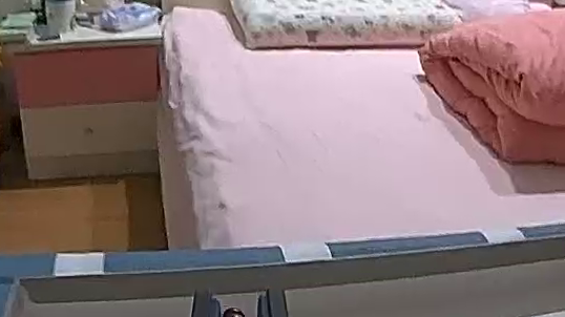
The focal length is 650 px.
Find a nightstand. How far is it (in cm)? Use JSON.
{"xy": [85, 85], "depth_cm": 192.8}
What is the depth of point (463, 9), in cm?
196.3
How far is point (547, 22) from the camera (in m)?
1.299
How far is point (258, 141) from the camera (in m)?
1.270
